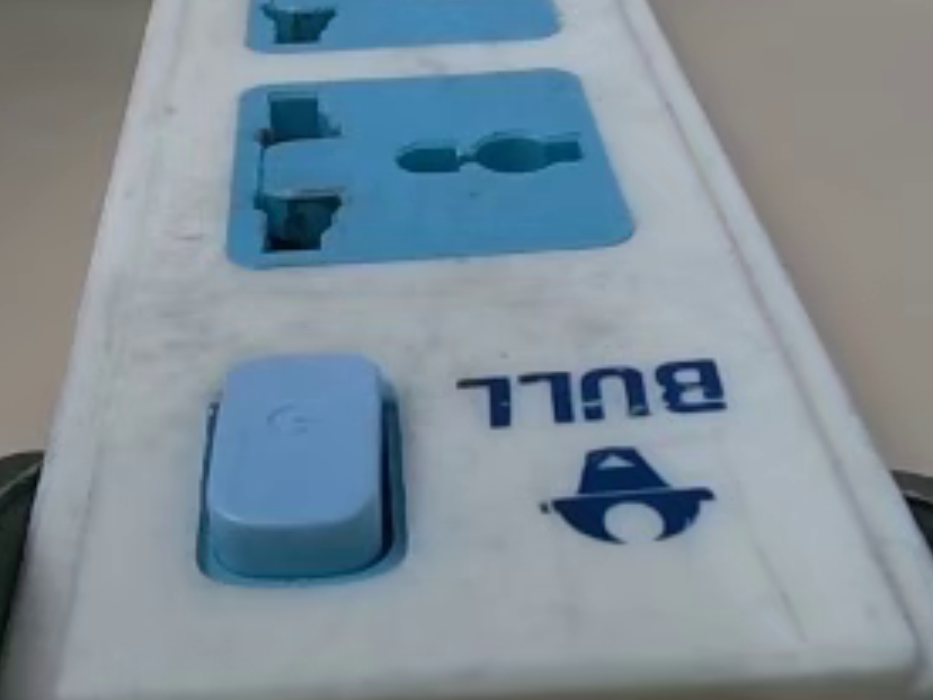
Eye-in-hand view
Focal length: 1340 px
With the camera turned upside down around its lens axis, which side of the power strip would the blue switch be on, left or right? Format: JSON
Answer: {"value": "right"}
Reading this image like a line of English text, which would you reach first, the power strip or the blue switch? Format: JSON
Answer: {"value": "the blue switch"}
